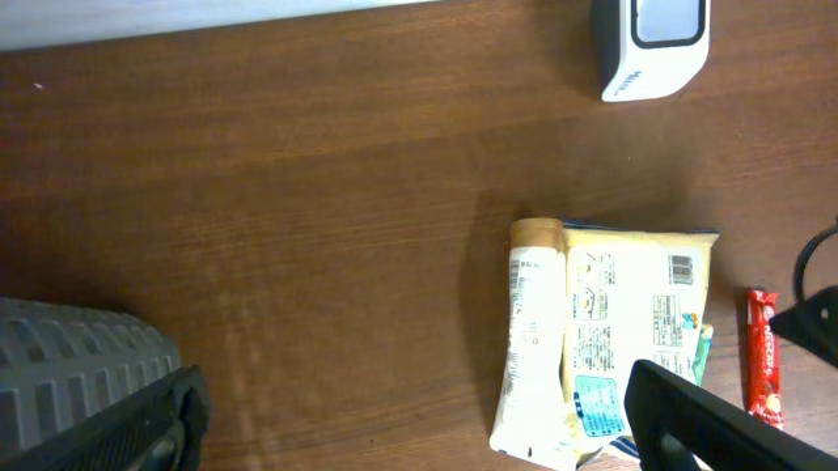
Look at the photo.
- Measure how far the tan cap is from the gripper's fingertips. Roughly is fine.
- 30 cm
